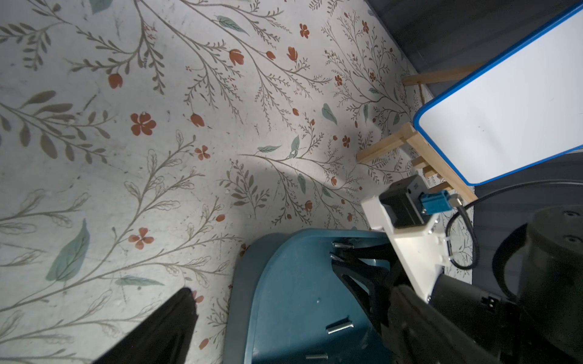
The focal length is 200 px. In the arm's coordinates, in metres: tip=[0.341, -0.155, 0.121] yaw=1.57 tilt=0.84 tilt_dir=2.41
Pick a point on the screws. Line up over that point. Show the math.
Screws: pixel (342, 244)
Where the gripper would land: (218, 255)
Error right in the picture ≈ 0.153 m
Error up in the picture ≈ -0.005 m, ignoring height (the point only appears above the landing spot because of the viewpoint)
Picture right, in the arm's axes = (cos(yaw), sin(yaw)) = (cos(1.57), sin(1.57)) = (0.001, 1.000)
Picture up, in the arm's axes = (-sin(yaw), cos(yaw)) = (-1.000, 0.001)
Move = error right · picture right + error up · picture up = 0.153 · (0.001, 1.000) + (-0.005) · (-1.000, 0.001) = (0.005, 0.153) m
New position = tip + move = (0.341, -0.155) + (0.005, 0.153) = (0.346, -0.002) m
Length of the move = √(0.005² + 0.153²) = 0.153 m
Lined up before moving (within 0.02 m)? 0.153 ≥ 0.02, so no
